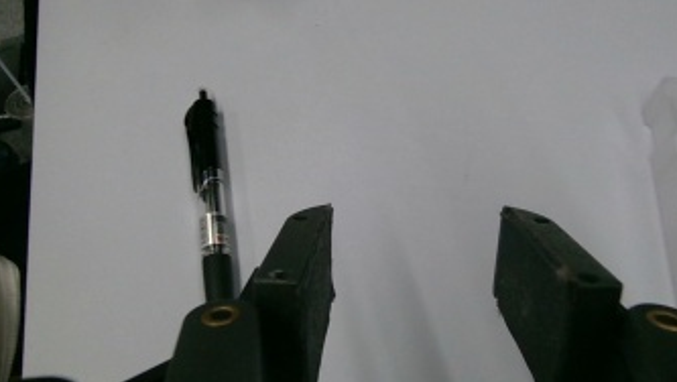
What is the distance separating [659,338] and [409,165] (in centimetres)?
15.2

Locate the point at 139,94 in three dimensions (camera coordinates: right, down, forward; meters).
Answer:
(-0.107, -0.052, 0.250)

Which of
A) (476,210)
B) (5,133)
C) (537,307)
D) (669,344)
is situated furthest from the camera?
(5,133)

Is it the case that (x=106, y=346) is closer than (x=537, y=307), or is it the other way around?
(x=537, y=307)

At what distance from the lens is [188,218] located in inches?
8.20

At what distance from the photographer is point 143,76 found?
0.256 meters

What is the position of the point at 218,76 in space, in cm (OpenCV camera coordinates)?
(-6.5, -6.3, 25.0)

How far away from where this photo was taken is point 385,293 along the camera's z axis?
0.180 metres

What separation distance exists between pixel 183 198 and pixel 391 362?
0.121 metres

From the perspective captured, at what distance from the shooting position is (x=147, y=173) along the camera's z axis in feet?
0.733

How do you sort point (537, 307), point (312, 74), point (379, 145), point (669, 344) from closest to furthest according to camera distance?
point (669, 344) → point (537, 307) → point (379, 145) → point (312, 74)

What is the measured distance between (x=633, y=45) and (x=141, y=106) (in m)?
0.266

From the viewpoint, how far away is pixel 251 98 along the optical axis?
9.42 inches

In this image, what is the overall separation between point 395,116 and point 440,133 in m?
0.024

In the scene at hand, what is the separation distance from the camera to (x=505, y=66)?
0.756ft

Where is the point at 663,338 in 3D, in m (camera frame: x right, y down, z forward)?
(0.047, 0.021, 0.059)

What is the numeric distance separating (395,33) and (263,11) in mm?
82

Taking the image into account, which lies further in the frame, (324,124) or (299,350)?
(324,124)

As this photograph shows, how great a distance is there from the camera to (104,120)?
24.3cm

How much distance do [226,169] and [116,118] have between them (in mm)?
73

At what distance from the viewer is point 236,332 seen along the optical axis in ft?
0.215

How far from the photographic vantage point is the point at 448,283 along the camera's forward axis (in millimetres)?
178

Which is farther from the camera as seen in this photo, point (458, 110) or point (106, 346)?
point (458, 110)
